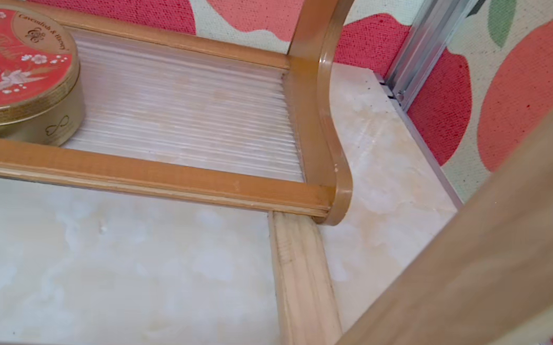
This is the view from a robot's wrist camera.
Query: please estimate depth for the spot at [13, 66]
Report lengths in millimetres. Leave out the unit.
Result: 200
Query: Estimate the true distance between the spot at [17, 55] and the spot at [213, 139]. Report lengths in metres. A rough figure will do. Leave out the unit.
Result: 0.14
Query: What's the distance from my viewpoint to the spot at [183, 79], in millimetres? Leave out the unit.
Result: 315
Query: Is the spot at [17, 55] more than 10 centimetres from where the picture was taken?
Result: Yes
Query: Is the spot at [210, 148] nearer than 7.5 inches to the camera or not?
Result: No
